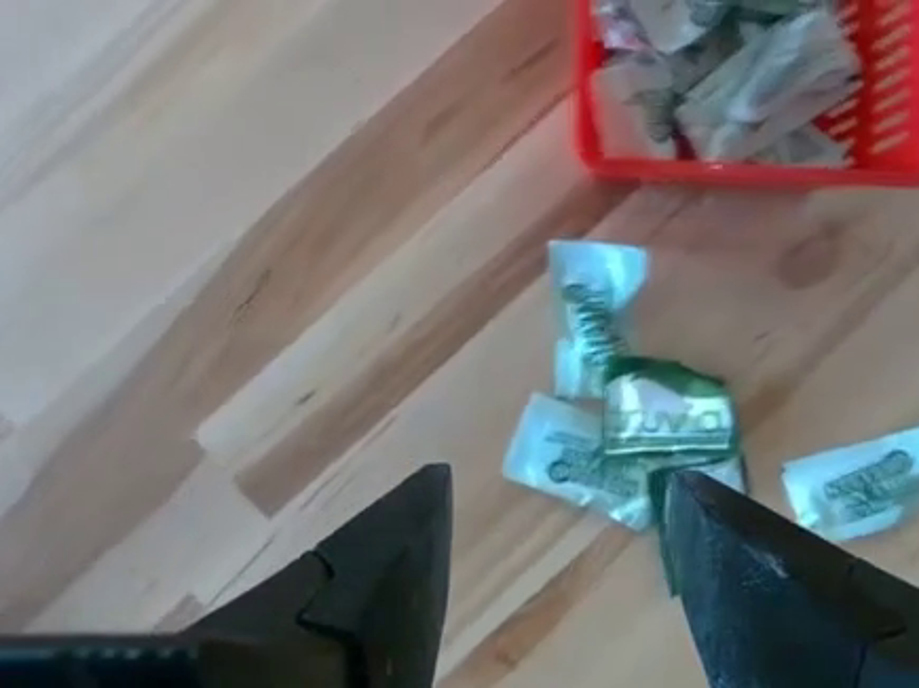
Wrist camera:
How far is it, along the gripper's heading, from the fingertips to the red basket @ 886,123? 15.0 centimetres
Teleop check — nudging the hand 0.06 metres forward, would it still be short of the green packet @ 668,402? Yes
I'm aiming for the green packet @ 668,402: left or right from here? Right
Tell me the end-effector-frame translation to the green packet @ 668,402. 4.9 centimetres to the right; 3.7 centimetres down; 14.2 centimetres forward
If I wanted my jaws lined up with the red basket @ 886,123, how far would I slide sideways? 11.7 centimetres to the right
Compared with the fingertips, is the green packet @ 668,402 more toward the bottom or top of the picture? Top
